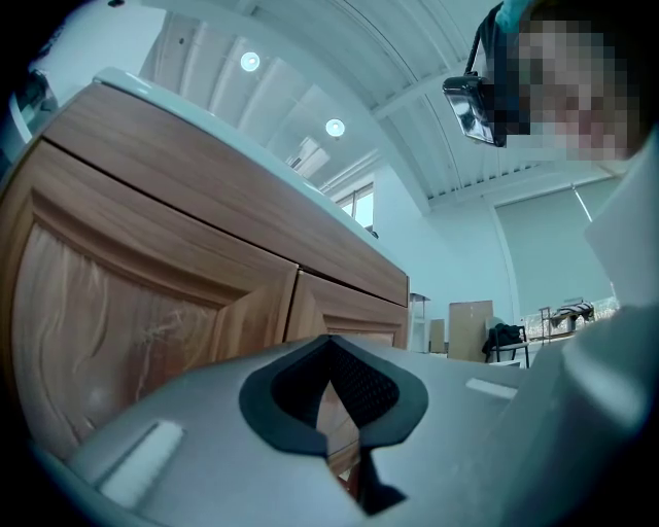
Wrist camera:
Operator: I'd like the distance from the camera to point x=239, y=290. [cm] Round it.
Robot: Around 10 cm.
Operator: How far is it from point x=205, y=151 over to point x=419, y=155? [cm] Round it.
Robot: About 286 cm, straight-line.
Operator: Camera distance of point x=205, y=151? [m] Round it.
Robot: Somewhere near 0.09 m.
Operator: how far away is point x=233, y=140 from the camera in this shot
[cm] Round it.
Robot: I'd say 11 cm.
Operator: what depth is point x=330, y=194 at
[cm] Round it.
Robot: Approximately 593 cm.
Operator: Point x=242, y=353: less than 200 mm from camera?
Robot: yes
